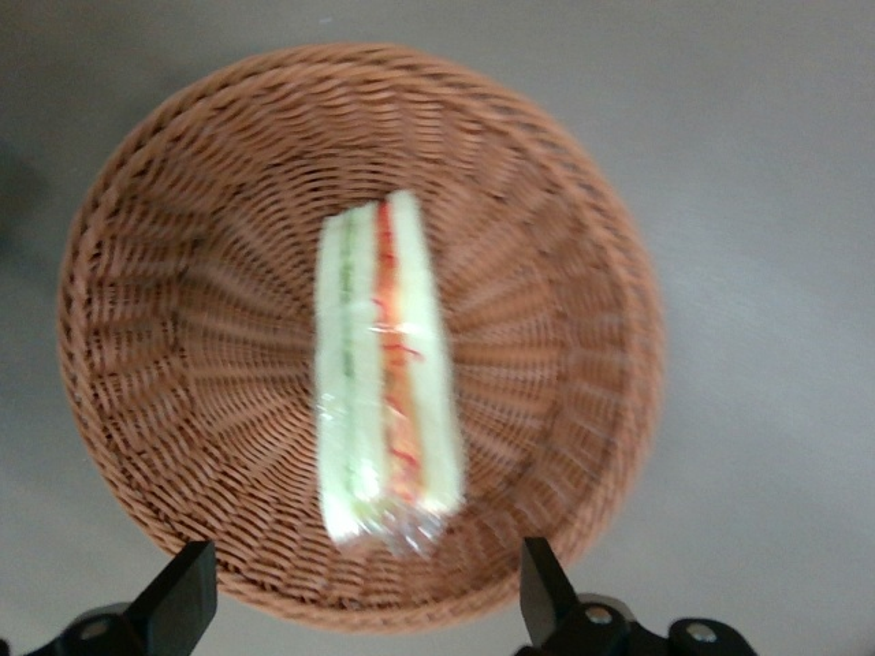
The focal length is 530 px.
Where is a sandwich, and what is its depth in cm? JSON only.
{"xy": [383, 390], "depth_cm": 20.7}
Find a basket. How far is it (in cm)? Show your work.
Pixel: (151, 274)
Edge pixels: (225, 68), (494, 606)
Span in pixels = sqrt((494 - 225)**2 + (606 - 68)**2) = 602 px
Actual span ~ 28.8 cm
Depth = focal length * actual span / span in pixels = 530 * 28.8 / 602 = 25.4 cm
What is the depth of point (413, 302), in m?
0.221
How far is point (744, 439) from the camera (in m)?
0.305
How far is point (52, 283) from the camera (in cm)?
31.0
